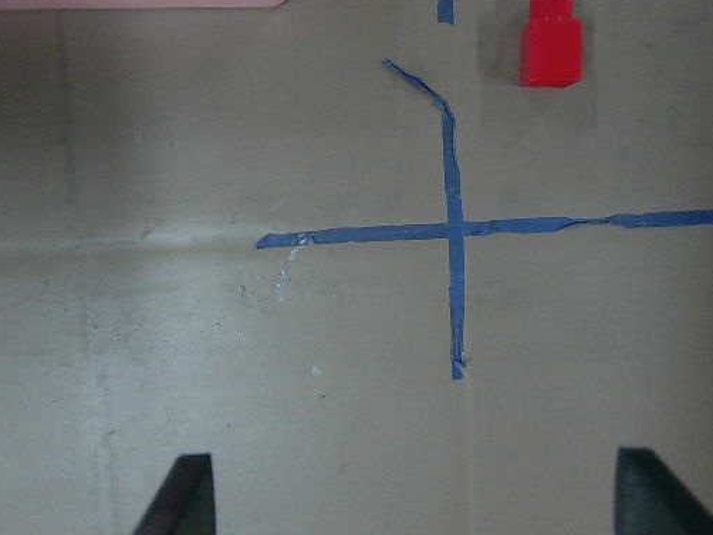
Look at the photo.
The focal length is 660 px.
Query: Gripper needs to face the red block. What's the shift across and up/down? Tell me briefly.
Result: Correction is 10.2 centimetres right and 14.8 centimetres up.
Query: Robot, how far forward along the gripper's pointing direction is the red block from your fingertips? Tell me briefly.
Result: 25.5 centimetres from the fingertips.
